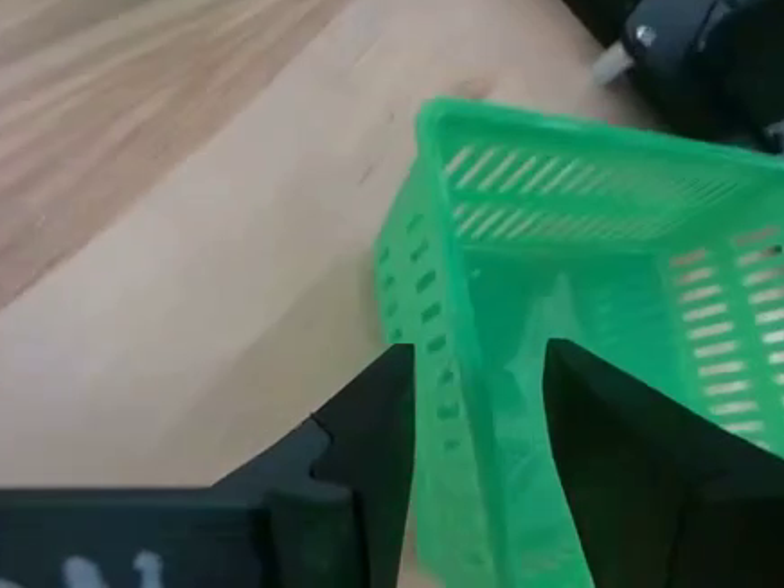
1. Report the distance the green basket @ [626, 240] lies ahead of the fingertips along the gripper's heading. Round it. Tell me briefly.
10 centimeters.
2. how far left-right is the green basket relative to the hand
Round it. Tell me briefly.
6 centimeters to the right, approximately.
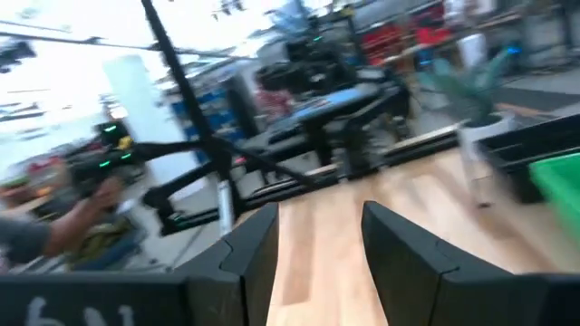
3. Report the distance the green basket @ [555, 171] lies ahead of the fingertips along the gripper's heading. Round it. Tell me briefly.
27 centimeters.
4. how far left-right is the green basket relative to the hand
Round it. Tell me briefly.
34 centimeters to the right, approximately.
